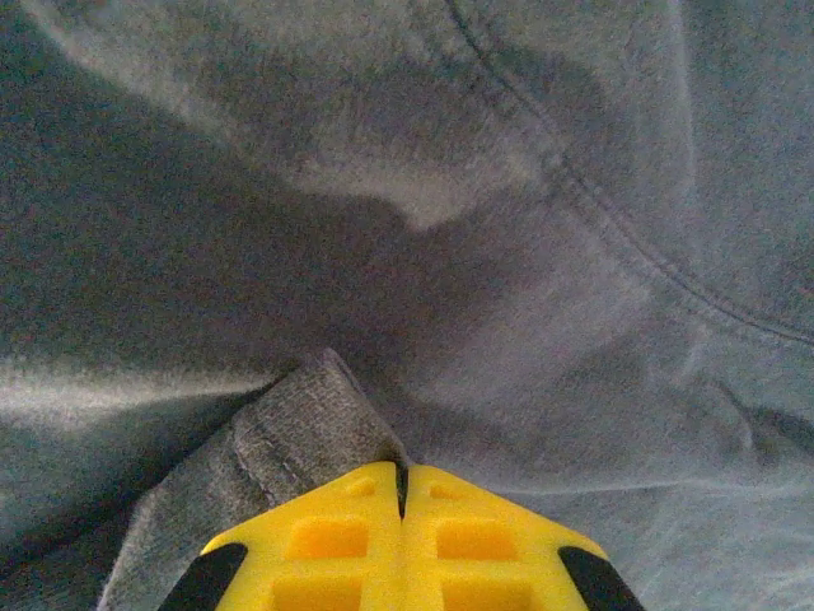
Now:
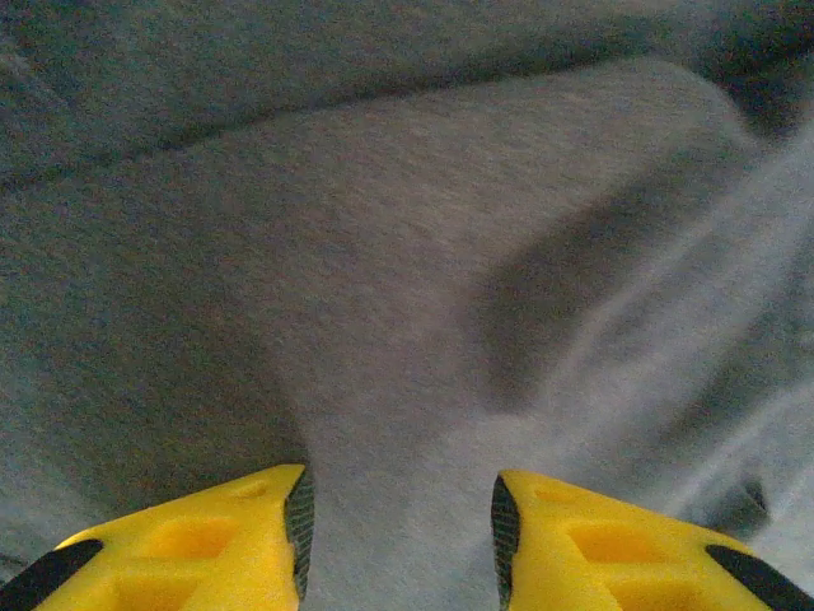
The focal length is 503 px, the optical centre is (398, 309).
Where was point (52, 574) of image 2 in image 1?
on the gripper
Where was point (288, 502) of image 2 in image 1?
on the gripper
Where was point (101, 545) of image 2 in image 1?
on the gripper
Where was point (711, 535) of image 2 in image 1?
on the gripper
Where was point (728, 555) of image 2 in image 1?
on the gripper
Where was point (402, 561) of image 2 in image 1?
out of view
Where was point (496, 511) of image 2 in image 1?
on the gripper
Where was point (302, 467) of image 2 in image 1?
on the gripper
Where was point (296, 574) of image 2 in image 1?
on the gripper
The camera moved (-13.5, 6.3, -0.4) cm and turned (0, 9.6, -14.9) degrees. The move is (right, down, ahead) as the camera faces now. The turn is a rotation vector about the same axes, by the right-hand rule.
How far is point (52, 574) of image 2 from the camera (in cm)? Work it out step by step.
Same point in image 1: it moves with the camera, so can't triangulate
Depth: about 5.7 cm
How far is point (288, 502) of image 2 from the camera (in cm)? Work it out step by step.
Same point in image 1: it moves with the camera, so can't triangulate
Depth: about 7.8 cm
